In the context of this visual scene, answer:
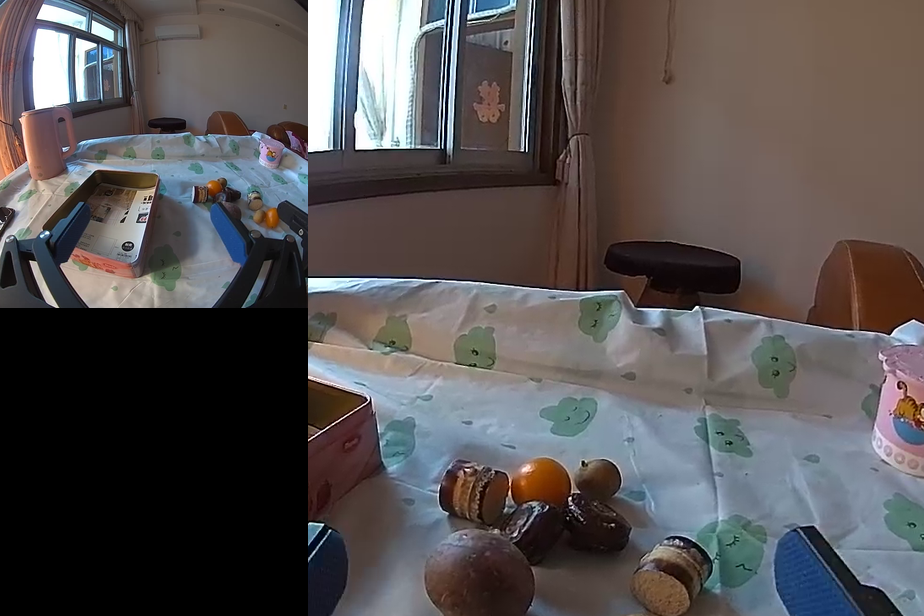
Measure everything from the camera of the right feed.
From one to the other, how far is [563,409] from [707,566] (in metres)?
0.219

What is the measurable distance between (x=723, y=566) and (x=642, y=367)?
235 millimetres

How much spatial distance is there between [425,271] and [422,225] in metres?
0.170

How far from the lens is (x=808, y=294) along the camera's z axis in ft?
7.963

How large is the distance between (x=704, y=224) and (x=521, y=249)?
36.11 inches

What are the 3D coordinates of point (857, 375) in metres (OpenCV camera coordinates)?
(0.240, 0.059, 0.470)

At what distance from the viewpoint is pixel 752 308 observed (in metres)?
2.552

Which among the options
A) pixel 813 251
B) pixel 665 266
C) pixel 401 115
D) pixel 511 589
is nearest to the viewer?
pixel 511 589

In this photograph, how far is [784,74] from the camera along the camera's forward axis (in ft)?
7.404

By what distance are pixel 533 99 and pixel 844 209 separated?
155.0 centimetres

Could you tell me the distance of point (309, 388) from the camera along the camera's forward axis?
32.9 cm

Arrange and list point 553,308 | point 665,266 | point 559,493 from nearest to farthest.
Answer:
1. point 559,493
2. point 553,308
3. point 665,266

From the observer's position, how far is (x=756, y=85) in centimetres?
232.5

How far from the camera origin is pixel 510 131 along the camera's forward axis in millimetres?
2331

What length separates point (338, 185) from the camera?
1373mm

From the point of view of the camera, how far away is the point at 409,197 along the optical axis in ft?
5.449

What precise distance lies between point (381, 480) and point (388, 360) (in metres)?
0.188

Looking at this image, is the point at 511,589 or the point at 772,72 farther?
the point at 772,72

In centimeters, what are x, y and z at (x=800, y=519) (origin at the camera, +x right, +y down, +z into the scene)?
(12.1, 13.1, 29.7)

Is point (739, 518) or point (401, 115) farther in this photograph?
point (401, 115)

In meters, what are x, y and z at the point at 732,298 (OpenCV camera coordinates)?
(0.588, -0.059, 2.579)

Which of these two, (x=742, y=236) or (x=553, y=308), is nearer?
(x=553, y=308)

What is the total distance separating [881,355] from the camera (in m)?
0.395
